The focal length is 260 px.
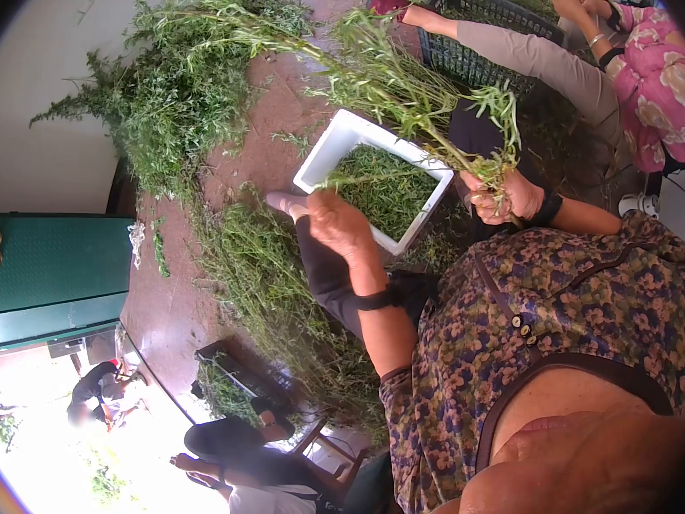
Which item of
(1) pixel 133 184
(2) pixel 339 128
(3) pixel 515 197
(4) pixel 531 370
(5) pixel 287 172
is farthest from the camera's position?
(1) pixel 133 184

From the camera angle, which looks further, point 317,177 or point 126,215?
point 126,215

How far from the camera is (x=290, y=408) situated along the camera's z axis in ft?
3.667

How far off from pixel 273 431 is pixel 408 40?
1.761 meters

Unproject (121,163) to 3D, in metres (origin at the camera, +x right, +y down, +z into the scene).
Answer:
(-1.871, -0.765, 1.523)

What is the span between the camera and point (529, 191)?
26.9 centimetres

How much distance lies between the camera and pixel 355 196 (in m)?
0.855

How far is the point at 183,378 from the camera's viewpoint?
1.467 meters

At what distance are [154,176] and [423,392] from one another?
1.854 meters

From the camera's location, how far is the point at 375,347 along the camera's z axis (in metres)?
0.361

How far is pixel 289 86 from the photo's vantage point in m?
1.026

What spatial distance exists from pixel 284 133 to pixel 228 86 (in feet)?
1.692

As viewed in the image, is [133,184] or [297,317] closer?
[297,317]

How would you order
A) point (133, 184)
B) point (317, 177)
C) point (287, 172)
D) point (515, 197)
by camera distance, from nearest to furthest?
point (515, 197) < point (317, 177) < point (287, 172) < point (133, 184)

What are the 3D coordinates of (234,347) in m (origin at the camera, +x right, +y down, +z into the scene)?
(-0.555, 0.475, 1.225)

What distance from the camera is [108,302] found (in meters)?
1.838

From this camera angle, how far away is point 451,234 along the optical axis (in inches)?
33.39

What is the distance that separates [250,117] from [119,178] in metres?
1.532

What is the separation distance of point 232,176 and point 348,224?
1060 mm

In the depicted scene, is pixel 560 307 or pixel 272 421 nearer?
pixel 560 307

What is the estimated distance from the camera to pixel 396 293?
0.513 meters

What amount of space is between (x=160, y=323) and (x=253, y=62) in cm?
178.8

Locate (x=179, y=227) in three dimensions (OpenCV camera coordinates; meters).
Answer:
(-0.950, -0.167, 1.311)
